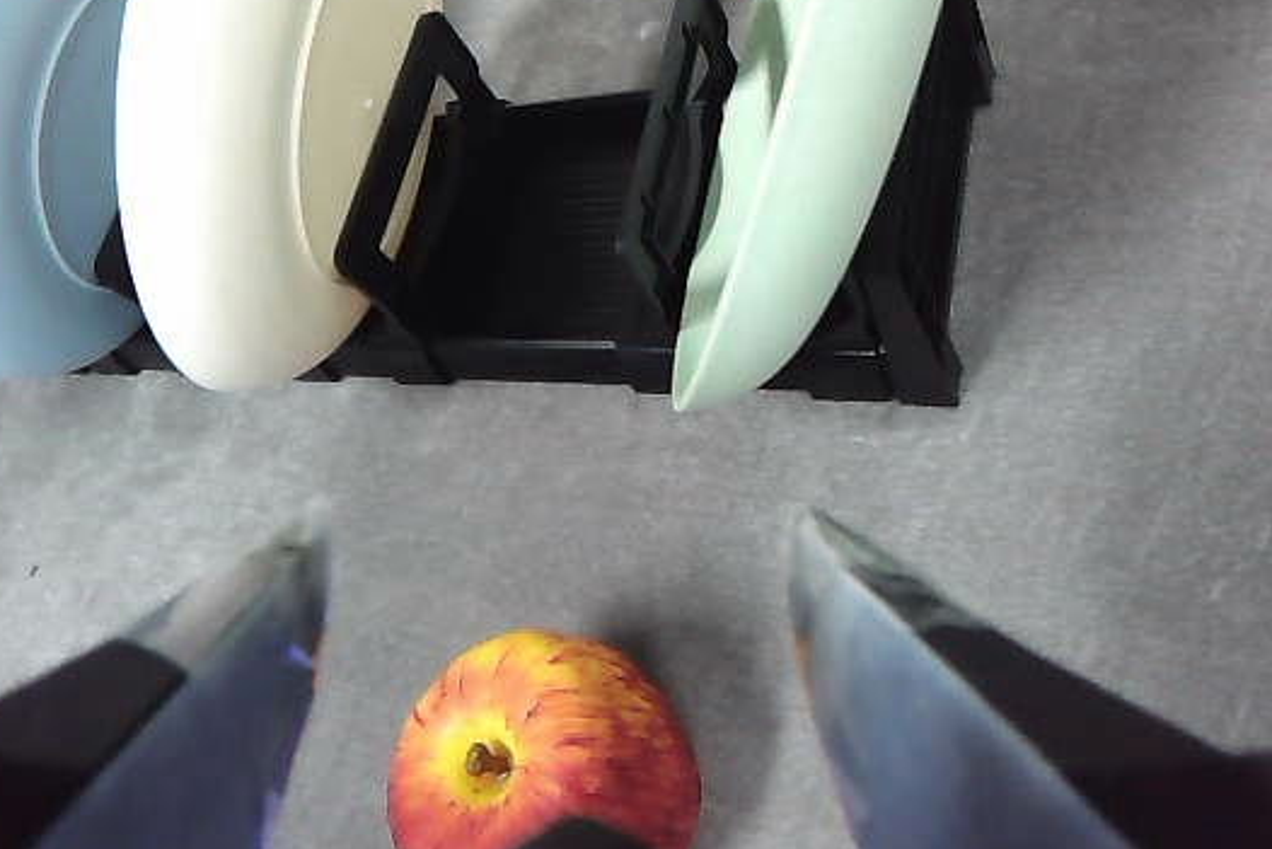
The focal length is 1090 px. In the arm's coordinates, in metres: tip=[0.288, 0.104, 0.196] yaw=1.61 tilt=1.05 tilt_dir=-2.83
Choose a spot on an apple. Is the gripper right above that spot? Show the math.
Apple: pixel (540, 770)
Going straight down, the gripper lands at: (868, 831)
Gap right in the image ≈ -0.060 m
Gap up in the image ≈ 0.005 m
Image right, in the arm's axes = (cos(yaw), sin(yaw)) = (cos(1.61), sin(1.61)) = (-0.039, 0.999)
Image up, in the arm's axes = (-sin(yaw), cos(yaw)) = (-0.999, -0.039)
Move = gap right × image right + gap up × image up = -0.060 × (-0.039, 0.999) + 0.005 × (-0.999, -0.039) = (-0.003, -0.060) m
Goal = tip + move = (0.288, 0.104) + (-0.003, -0.060) = (0.285, 0.044) m
Length of the move = √((-0.003)² + (-0.060)²) = 0.060 m
Lined up (within 0.02 m)? 0.060 ≥ 0.02, so no
